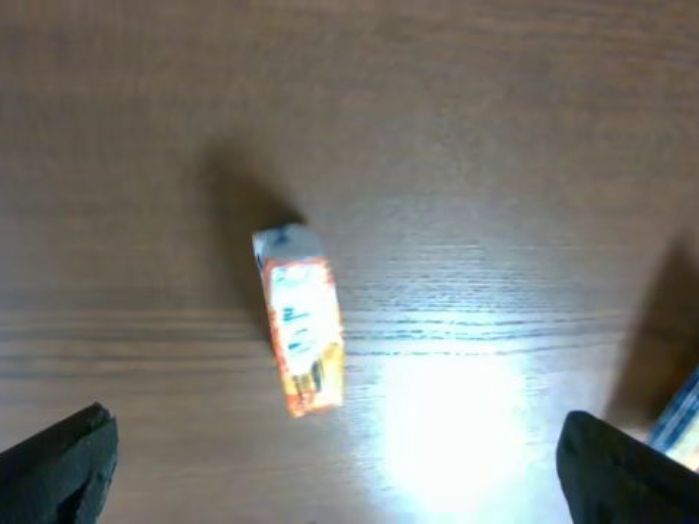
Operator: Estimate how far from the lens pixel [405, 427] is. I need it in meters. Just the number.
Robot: 0.293
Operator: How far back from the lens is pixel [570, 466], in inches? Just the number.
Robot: 3.6
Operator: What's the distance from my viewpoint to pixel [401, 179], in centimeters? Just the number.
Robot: 24.0
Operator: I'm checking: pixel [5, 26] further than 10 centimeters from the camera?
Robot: Yes
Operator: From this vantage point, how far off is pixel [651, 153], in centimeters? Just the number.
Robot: 27.0
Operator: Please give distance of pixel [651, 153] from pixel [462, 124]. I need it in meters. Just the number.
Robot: 0.118
